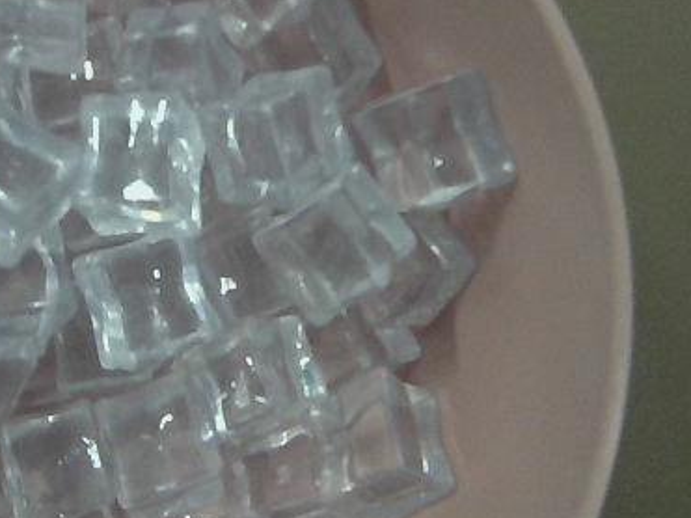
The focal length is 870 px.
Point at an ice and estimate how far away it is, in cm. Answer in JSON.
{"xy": [125, 176], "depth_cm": 18.4}
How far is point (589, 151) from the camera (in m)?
0.18
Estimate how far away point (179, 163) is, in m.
0.18
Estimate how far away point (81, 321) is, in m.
0.19
